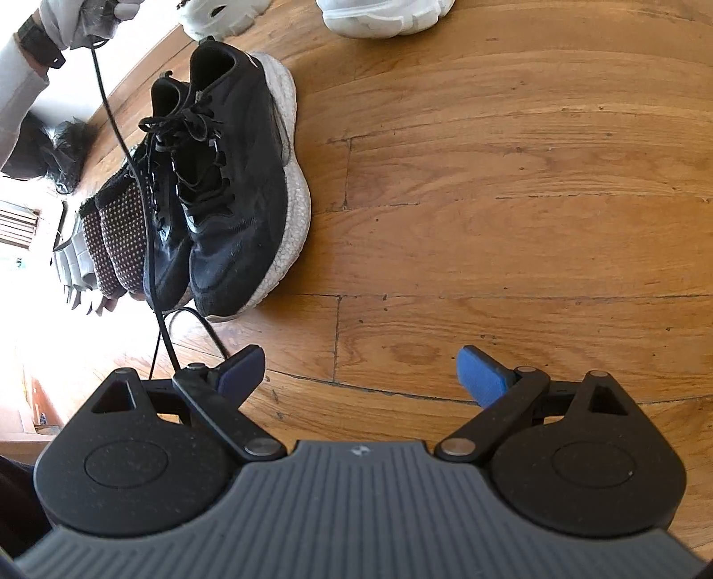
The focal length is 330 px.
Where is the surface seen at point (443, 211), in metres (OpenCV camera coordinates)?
(0.062, -0.046, 0.223)

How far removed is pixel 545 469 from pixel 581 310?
165mm

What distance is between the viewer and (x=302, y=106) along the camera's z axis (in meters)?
0.307

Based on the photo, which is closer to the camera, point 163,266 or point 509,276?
point 509,276

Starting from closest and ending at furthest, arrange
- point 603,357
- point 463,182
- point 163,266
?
point 603,357, point 463,182, point 163,266

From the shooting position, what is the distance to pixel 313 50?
319 millimetres

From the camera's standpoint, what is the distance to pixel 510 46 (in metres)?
0.207

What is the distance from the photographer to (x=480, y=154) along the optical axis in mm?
214

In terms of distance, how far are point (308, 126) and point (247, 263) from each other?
0.507 ft

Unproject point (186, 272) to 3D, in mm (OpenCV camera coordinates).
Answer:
(-171, -5, 297)

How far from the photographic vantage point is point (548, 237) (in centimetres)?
18.5

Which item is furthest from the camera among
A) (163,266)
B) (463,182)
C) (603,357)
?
(163,266)

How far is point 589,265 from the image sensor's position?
0.557 feet

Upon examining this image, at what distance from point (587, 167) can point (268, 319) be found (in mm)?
287

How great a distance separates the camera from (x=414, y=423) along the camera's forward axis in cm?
21.2

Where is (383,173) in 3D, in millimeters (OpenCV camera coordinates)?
(21, -82, 250)

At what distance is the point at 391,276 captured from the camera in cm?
23.6

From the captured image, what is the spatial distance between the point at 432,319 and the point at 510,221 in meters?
0.085

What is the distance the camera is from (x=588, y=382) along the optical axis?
7.5 centimetres

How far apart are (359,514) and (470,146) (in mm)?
238

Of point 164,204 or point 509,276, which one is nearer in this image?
point 509,276

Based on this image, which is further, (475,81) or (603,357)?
(475,81)

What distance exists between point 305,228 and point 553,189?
193 millimetres
